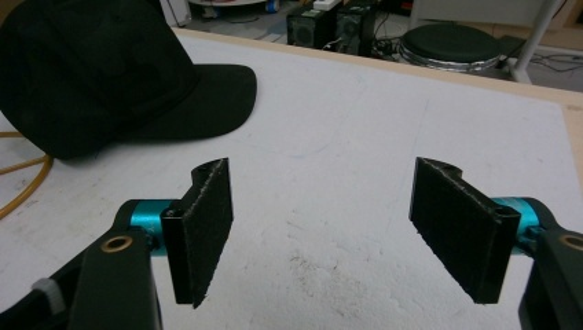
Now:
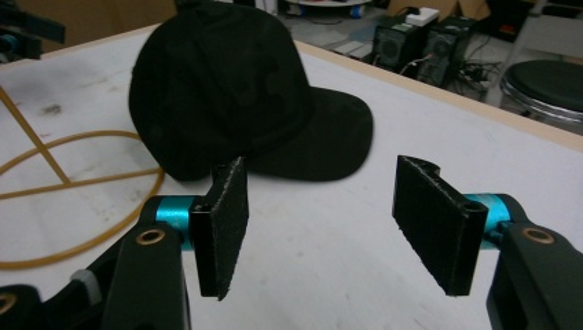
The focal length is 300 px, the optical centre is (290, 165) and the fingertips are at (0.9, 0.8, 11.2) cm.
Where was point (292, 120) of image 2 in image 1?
[172, 87]
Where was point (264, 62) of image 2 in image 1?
[127, 33]
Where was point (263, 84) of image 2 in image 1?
[129, 54]
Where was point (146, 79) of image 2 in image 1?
[6, 64]
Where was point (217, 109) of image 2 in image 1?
[85, 82]
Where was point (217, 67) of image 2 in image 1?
[76, 41]
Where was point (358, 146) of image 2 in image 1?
[241, 102]
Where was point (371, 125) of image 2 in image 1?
[255, 84]
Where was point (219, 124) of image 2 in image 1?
[91, 97]
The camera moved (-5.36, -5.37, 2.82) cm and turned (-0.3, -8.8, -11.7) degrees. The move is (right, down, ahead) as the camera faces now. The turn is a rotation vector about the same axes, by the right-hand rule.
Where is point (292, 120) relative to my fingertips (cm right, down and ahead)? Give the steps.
In image 1: (172, 87)
Lens distortion: small
Without the rotation = (172, 87) rotated by (0.3, 8.8, 11.7) degrees = (239, 72)
Shift in x = 239 - 292 = -53 px
Pixels from centre = 239 - 290 = -51 px
Depth = (focal length * move right - pixels from centre * move ahead) / shift = (300 * (-5.36) - (-51) * 2.82) / (-53) = (-1608 - (-143.82)) / (-53) = -1464.18 / (-53) = 27.6 cm
Right of the camera = (x - centre x) * depth / focal length = (292 - 290) * 27.6 / 300 = 0.2 cm
Down from the camera = (y - centre y) * depth / focal length = (120 - 165) * 27.6 / 300 = -4.1 cm
Offset = (right, down, depth) - fingertips = (0.2, -4.1, 27.6) - (0.9, 0.8, 11.2) = (-0.7, -4.9, 16.4) cm
If I closed now, would that point be between the fingertips? no
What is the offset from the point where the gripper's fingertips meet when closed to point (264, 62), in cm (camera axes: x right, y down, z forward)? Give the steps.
In image 1: (127, 33)
Lens distortion: small
Without the rotation = (127, 33) rotated by (0.3, 8.8, 11.7) degrees = (210, 15)
Shift in x = 210 - 264 = -54 px
Pixels from centre = 210 - 290 = -80 px
Depth = (focal length * move right - pixels from centre * move ahead) / shift = (300 * (-5.36) - (-80) * 2.82) / (-54) = (-1608 - (-225.6)) / (-54) = -1382.4 / (-54) = 25.6 cm
Right of the camera = (x - centre x) * depth / focal length = (264 - 290) * 25.6 / 300 = -2.2 cm
Down from the camera = (y - centre y) * depth / focal length = (62 - 165) * 25.6 / 300 = -8.8 cm
Offset = (right, down, depth) - fingertips = (-2.2, -8.8, 25.6) - (0.9, 0.8, 11.2) = (-3.1, -9.6, 14.4) cm
If I closed now, would that point be between the fingertips? no
